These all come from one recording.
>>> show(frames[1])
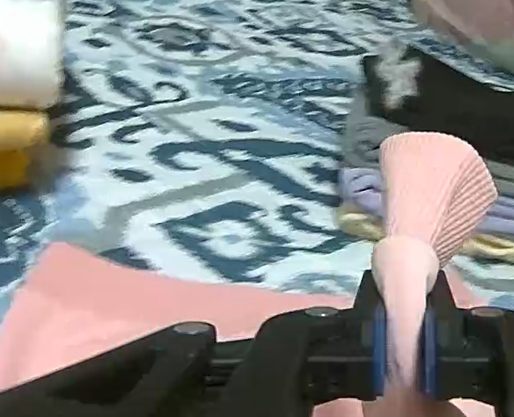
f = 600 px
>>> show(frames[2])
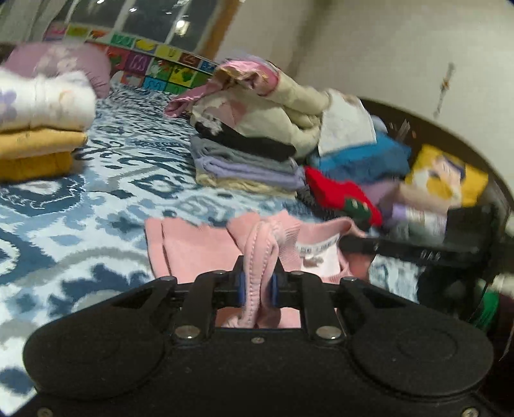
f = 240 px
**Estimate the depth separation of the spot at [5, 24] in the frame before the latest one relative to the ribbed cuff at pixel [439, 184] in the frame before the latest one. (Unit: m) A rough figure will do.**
0.18 metres

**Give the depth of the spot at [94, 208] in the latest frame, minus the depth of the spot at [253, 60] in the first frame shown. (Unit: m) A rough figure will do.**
-0.45 metres

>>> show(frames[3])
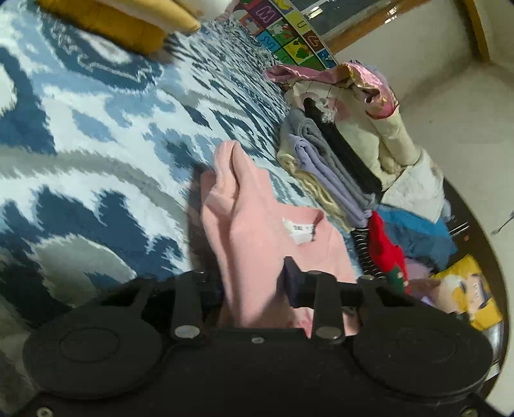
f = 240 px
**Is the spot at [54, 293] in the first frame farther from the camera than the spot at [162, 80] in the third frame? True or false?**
true

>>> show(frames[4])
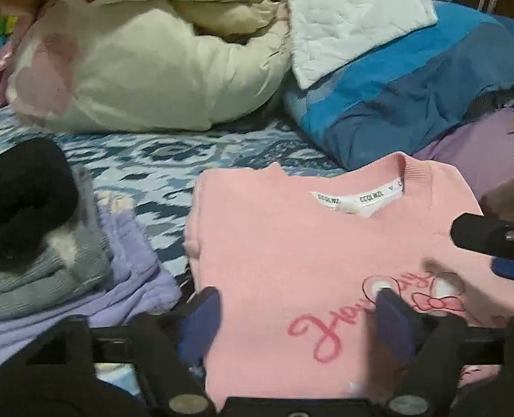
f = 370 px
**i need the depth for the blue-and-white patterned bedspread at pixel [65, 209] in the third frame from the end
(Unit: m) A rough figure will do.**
0.22 metres

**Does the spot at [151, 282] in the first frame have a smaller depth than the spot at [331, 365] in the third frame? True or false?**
false

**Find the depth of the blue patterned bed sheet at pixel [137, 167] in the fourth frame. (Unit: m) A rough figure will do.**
0.51 metres

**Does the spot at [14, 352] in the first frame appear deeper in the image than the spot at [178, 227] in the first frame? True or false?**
false

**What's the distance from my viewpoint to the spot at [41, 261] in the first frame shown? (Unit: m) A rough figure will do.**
0.36 metres

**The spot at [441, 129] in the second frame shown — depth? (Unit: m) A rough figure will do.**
0.94 metres

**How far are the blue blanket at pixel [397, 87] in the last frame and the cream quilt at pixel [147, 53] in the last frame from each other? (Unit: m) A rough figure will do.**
0.39 metres

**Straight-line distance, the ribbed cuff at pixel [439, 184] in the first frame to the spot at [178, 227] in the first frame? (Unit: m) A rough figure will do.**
0.29 metres

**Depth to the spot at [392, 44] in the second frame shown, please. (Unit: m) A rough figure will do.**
1.17 metres

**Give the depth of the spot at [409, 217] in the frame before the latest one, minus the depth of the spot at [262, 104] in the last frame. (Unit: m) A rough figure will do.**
0.21 metres

